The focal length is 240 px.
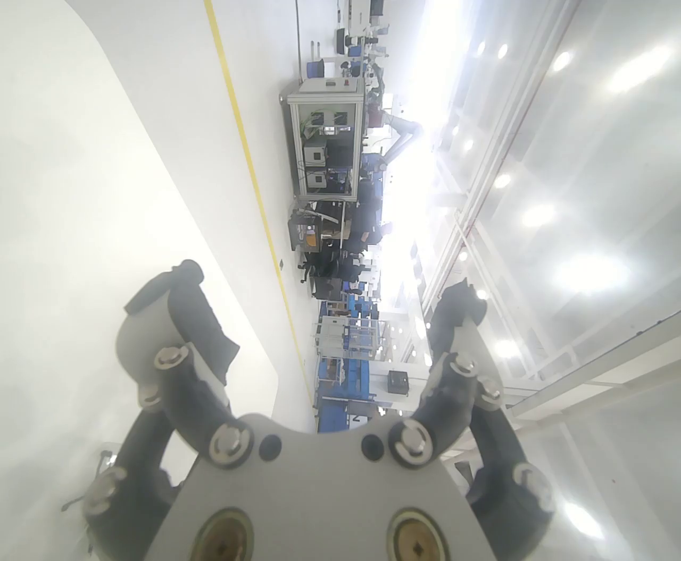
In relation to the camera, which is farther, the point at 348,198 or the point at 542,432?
the point at 542,432

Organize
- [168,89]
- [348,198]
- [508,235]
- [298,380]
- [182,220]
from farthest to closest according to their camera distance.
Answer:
1. [508,235]
2. [298,380]
3. [348,198]
4. [168,89]
5. [182,220]

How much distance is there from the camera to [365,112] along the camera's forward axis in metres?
2.784

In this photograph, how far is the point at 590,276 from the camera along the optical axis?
355.9cm

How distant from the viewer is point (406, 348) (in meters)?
6.193

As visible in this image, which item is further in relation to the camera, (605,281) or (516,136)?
(516,136)

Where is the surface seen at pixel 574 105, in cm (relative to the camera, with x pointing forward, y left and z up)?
(383.7, -399.7, 279.5)

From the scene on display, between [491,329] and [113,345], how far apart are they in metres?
6.117

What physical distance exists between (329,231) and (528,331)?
4.272 m

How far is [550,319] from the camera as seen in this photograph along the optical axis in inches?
162.39

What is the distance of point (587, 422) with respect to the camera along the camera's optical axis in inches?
146.10

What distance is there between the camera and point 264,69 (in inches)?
84.11

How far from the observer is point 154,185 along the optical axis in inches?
12.30

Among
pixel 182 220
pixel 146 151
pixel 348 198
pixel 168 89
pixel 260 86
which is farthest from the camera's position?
pixel 348 198

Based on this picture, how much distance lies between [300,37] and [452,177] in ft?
16.279

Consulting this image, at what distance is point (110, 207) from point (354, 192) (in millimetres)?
3341

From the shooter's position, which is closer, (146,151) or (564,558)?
(146,151)

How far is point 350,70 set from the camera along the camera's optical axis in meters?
3.720

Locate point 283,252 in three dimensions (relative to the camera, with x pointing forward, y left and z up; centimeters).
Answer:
(297.1, 55.5, 32.9)

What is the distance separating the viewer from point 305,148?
290.9cm

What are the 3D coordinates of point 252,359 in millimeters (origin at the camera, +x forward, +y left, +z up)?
(651, 205, -223)

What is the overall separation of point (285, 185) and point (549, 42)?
5.277 meters

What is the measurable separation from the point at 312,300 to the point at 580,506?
5.181m
